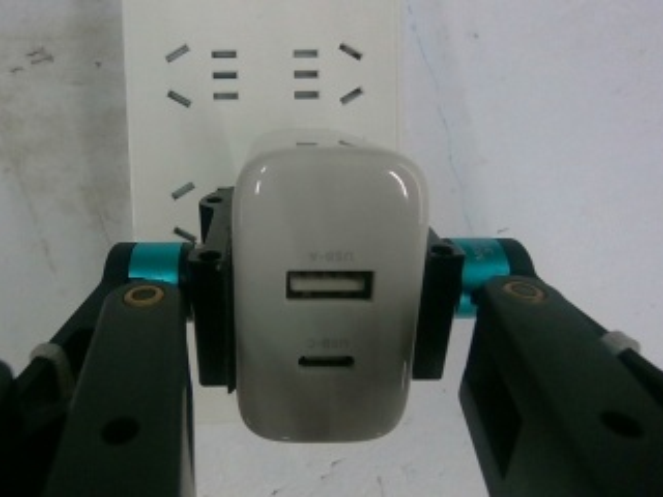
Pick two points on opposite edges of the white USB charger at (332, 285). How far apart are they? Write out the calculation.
Physical size ≈ 3.4 cm
Opposite edges: (235, 285), (419, 285)
Size in the image = 419 - 235 = 184 px
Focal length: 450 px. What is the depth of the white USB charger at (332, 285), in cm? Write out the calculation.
Distance from the camera = focal length * physical size / size in the image = 450 * 3.4 / 184 = 8.3 cm
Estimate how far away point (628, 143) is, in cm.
18.0
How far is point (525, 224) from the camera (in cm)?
18.0
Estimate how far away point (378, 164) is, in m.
0.08
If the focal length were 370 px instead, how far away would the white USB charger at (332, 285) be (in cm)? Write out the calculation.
Distance from the camera = focal length * physical size / size in the image = 370 * 3.4 / 184 = 6.8 cm
